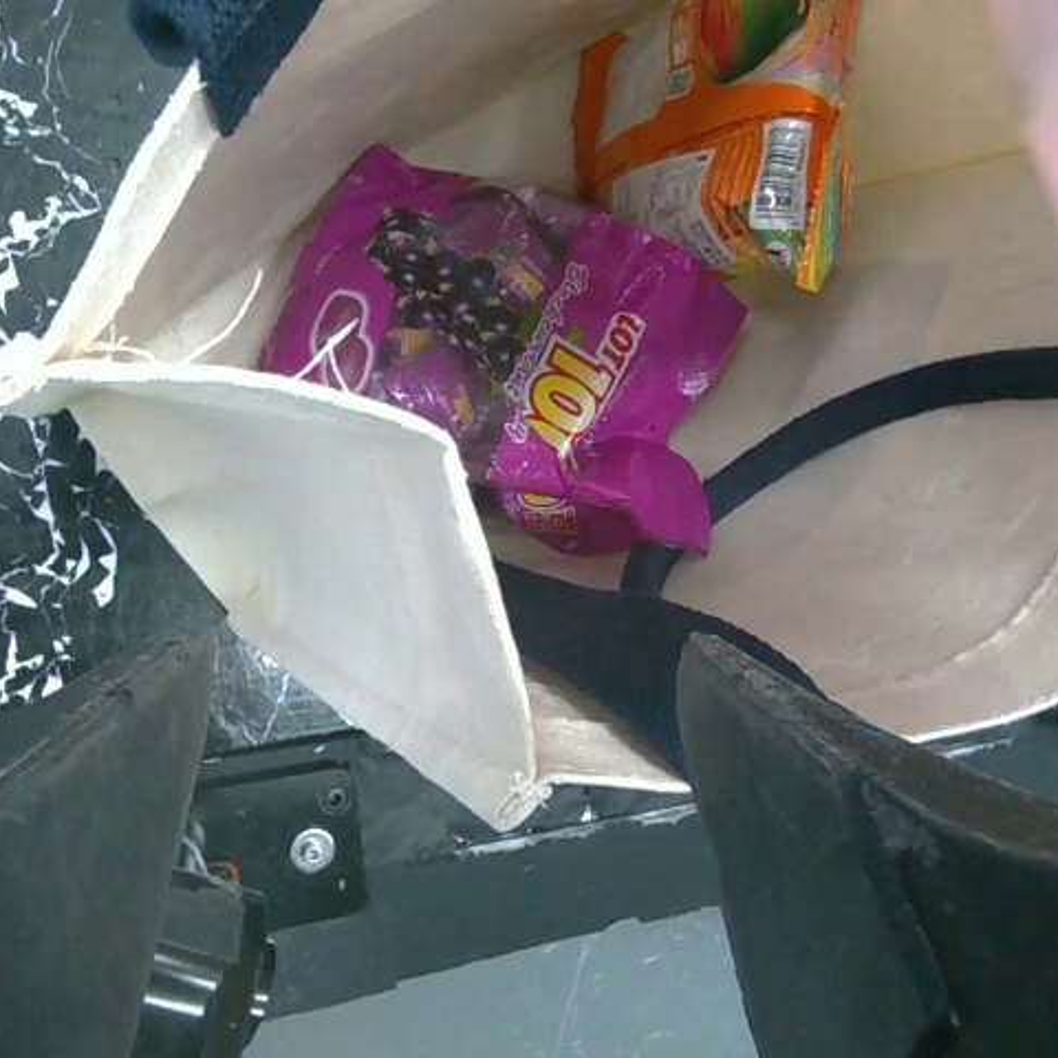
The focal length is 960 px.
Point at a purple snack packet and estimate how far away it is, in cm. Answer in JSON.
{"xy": [494, 309], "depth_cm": 34.3}
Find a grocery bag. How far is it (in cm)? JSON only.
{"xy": [935, 571], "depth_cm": 28.4}
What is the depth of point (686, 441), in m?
0.379
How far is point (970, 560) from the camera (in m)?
0.278
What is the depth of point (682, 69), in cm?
36.0
